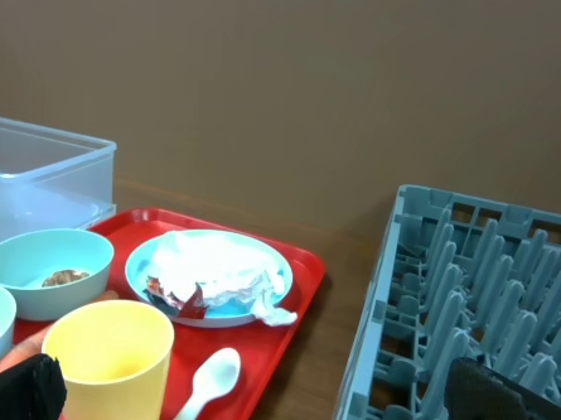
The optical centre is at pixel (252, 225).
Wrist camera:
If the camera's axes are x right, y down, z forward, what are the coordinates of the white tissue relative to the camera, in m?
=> (-0.024, 0.053, 0.392)
